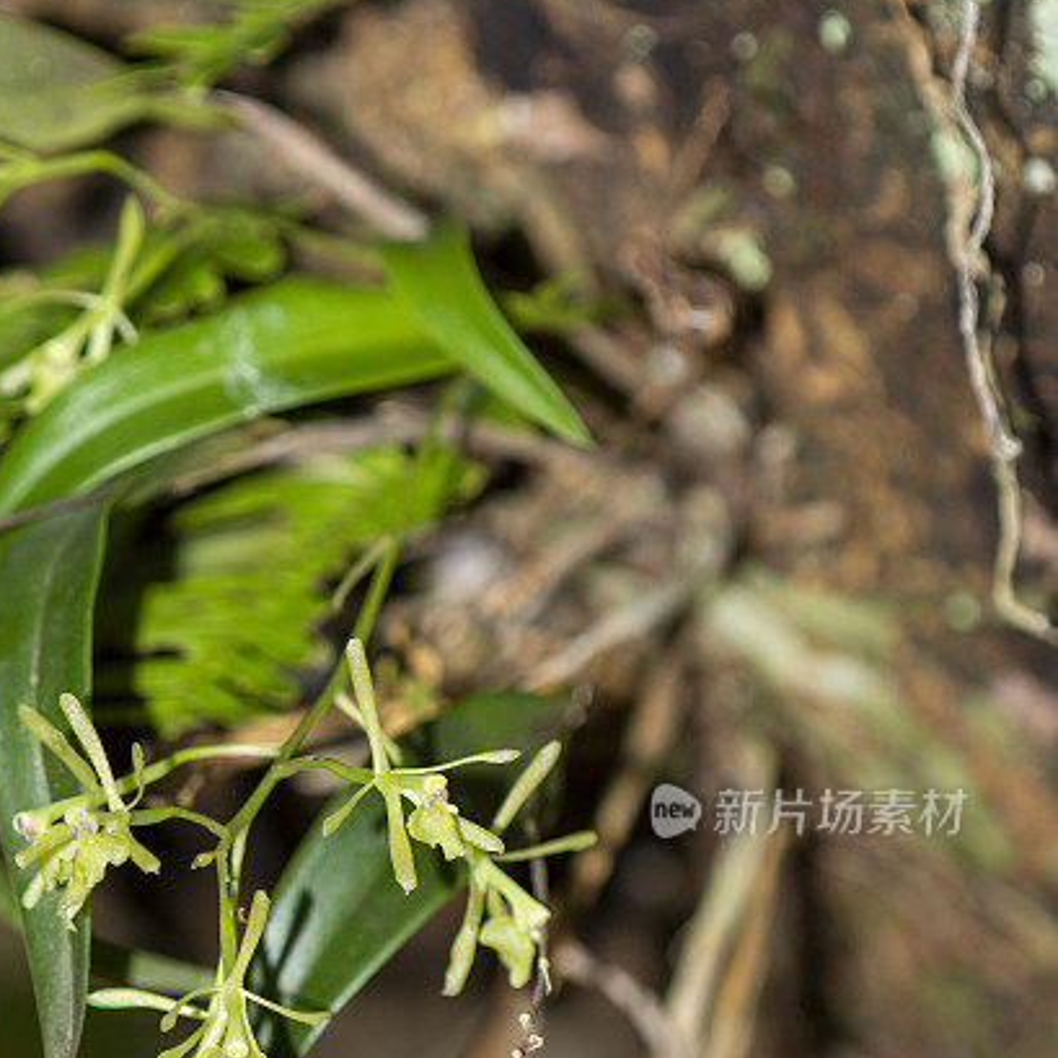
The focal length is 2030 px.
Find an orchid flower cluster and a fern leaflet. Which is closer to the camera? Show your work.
Orchid flower cluster: pixel (228, 994), depth ~ 17.0 cm
Fern leaflet: pixel (270, 578), depth ~ 22.8 cm
Comparison: 17.0 < 22.8
Answer: orchid flower cluster
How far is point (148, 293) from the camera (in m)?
0.234
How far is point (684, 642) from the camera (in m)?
0.283
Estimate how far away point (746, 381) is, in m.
0.262
